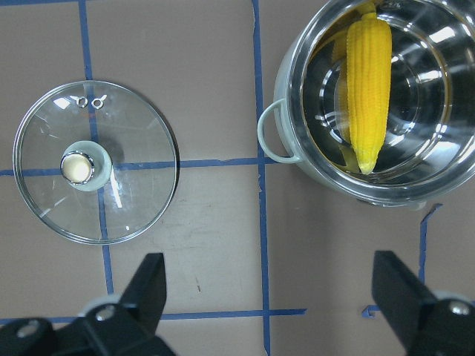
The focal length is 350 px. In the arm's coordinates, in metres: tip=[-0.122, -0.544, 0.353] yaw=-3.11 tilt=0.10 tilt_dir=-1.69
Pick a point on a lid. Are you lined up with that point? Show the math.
Lid: pixel (96, 170)
Going straight down, the gripper lands at: (253, 176)
Gap right in the picture ≈ -0.206 m
Gap up in the picture ≈ 0.018 m
Picture right, in the arm's axes = (cos(yaw), sin(yaw)) = (cos(-3.11), sin(-3.11)) = (-1.000, -0.032)
Picture up, in the arm's axes = (-sin(yaw), cos(yaw)) = (0.032, -1.000)
Move = gap right * picture right + gap up * picture up = -0.206 * (-1.000, -0.032) + 0.018 * (0.032, -1.000) = (0.207, -0.011) m
Target = tip + move = (-0.122, -0.544) + (0.207, -0.011) = (0.085, -0.555) m
Distance to move = sqrt(0.207^2 + (-0.011)^2) = 0.207 m
Lined up (within 0.02 m)? 0.207 >= 0.02, so no
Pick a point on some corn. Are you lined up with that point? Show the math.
Corn: pixel (368, 89)
Going straight down, the gripper lands at: (253, 176)
Gap right in the picture ≈ 0.133 m
Gap up in the picture ≈ 0.110 m
Picture right, in the arm's axes = (cos(yaw), sin(yaw)) = (cos(-3.11), sin(-3.11)) = (-1.000, -0.032)
Picture up, in the arm's axes = (-sin(yaw), cos(yaw)) = (0.032, -1.000)
Move = gap right * picture right + gap up * picture up = 0.133 * (-1.000, -0.032) + 0.110 * (0.032, -1.000) = (-0.129, -0.114) m
Target = tip + move = (-0.122, -0.544) + (-0.129, -0.114) = (-0.251, -0.658) m
Distance to move = sqrt((-0.129)^2 + (-0.114)^2) = 0.172 m
Lined up (within 0.02 m)? 0.172 >= 0.02, so no
